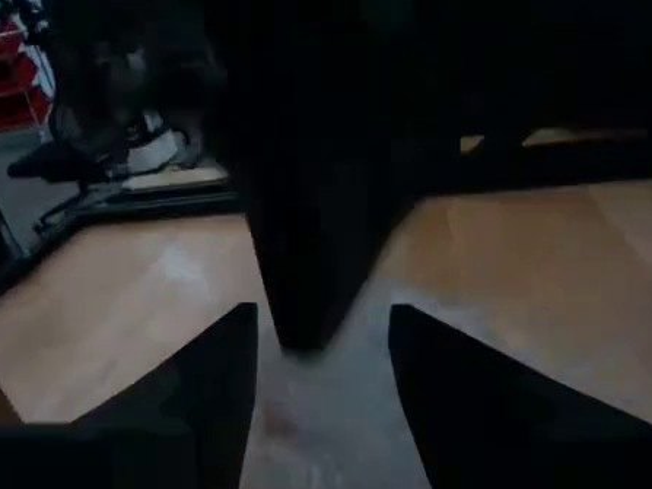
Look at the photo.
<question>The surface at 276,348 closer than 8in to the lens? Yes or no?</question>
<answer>no</answer>
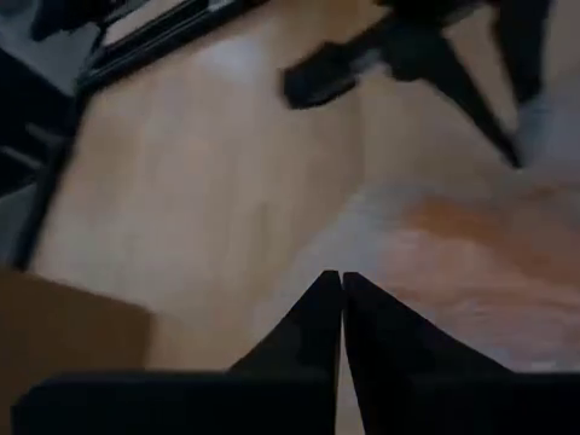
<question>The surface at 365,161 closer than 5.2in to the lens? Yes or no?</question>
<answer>no</answer>
